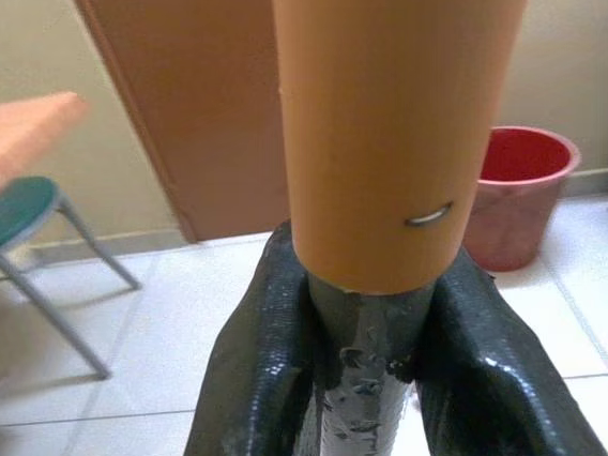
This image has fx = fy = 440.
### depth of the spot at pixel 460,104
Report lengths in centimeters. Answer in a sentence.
The spot at pixel 460,104 sits 5.5 centimeters from the camera.

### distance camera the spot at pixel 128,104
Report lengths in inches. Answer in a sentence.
In camera coordinates, the spot at pixel 128,104 has a depth of 45.2 inches.

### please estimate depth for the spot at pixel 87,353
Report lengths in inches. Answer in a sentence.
In this image, the depth of the spot at pixel 87,353 is roughly 41.0 inches.

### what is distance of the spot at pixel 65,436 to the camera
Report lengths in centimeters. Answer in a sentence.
Seen from the camera, the spot at pixel 65,436 lies at a depth of 97.6 centimeters.

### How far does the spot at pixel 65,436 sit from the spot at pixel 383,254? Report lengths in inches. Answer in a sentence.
The segment joining the spot at pixel 383,254 and the spot at pixel 65,436 has a length of 45.4 inches.

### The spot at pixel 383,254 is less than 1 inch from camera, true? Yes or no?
no

